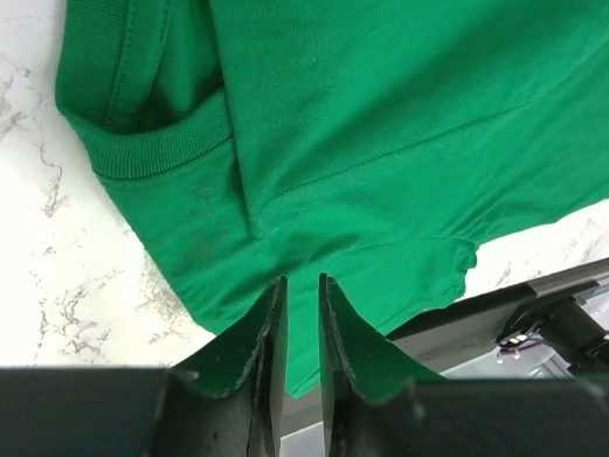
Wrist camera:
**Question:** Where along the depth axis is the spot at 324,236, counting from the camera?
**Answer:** Estimated at 24.0 centimeters.

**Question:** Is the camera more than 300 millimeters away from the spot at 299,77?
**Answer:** No.

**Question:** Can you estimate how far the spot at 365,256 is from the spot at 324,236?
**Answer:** It's about 4.7 centimeters.

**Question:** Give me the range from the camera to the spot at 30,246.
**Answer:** I'd estimate 16.1 centimeters.

